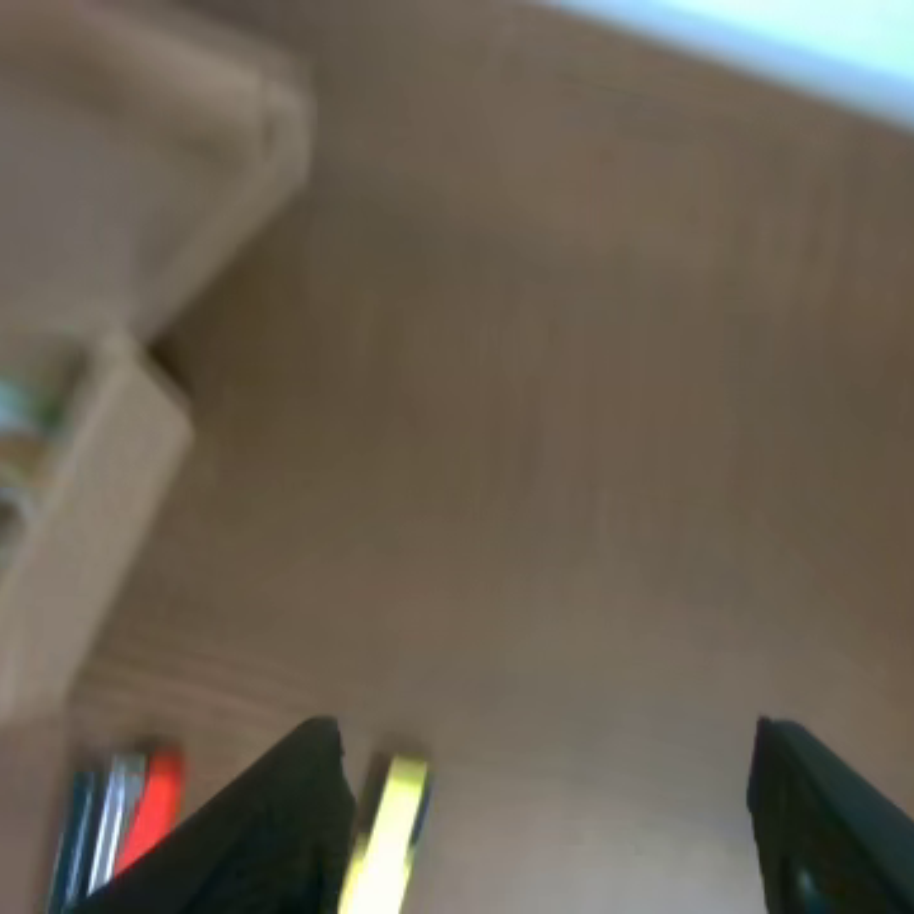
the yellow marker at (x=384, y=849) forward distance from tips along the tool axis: 17.3 centimeters.
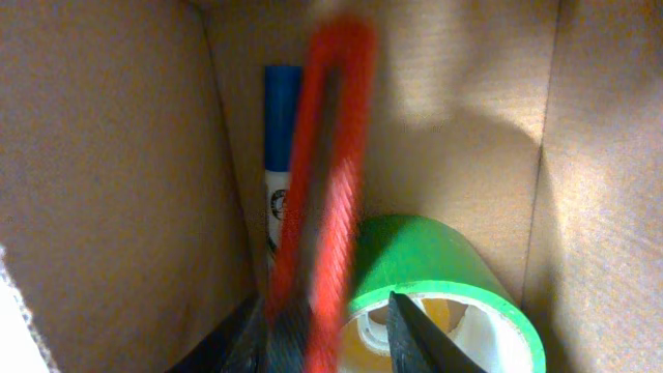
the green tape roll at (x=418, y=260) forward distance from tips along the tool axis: 2.3 centimeters.
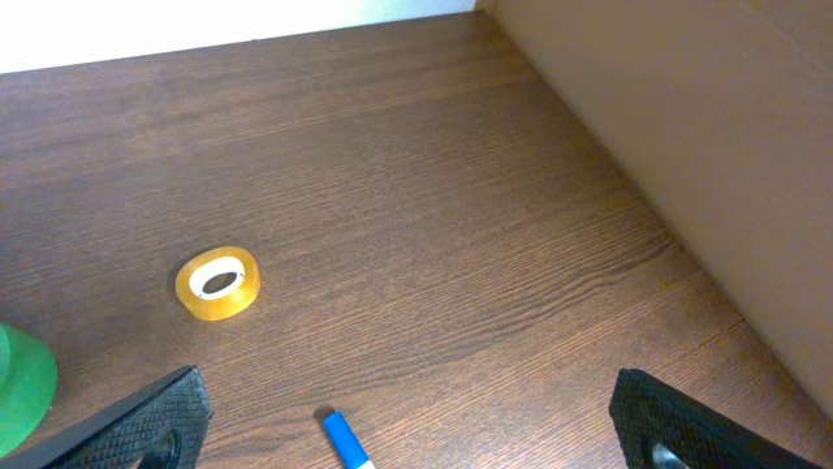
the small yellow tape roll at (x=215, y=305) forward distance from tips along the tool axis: 18.8 centimeters.
